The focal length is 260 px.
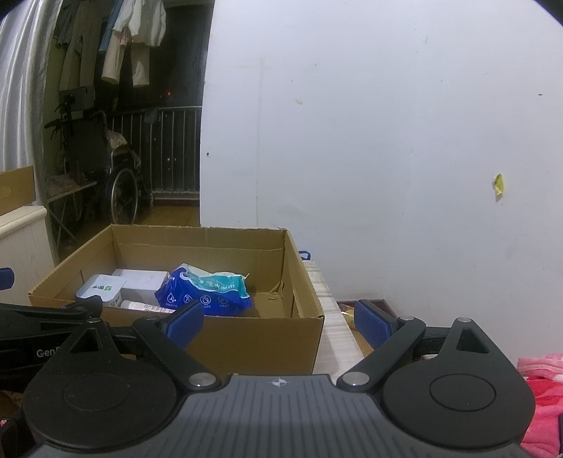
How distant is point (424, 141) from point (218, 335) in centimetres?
88.6

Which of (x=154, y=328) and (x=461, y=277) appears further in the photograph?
(x=461, y=277)

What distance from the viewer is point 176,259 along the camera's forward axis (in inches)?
15.34

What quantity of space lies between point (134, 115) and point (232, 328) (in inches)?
100.61

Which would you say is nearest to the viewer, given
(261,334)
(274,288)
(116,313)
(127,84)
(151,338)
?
(151,338)

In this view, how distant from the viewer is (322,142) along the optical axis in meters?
0.812

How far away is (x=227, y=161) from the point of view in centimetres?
81.1

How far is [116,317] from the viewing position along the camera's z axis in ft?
0.540

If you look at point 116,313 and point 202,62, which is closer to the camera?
point 116,313

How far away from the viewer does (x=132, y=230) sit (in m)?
0.368

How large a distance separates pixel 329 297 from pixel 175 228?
27.2 centimetres

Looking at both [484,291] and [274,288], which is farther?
[484,291]

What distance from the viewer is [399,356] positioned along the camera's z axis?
6.5cm

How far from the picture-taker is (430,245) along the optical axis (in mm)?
763

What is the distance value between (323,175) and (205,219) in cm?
42.9

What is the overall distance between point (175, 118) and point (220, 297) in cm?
226.7

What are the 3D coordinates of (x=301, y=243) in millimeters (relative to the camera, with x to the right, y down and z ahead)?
(71, 1, 936)

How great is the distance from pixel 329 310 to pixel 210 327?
0.789 ft

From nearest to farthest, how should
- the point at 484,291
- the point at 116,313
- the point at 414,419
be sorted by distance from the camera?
the point at 414,419, the point at 116,313, the point at 484,291

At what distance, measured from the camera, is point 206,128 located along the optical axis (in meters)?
0.764

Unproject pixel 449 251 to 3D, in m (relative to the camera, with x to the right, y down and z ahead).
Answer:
(0.505, 0.025, 0.673)

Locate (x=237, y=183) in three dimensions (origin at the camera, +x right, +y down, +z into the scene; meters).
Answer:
(-0.144, -0.194, 0.840)

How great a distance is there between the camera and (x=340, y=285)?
1.016 meters
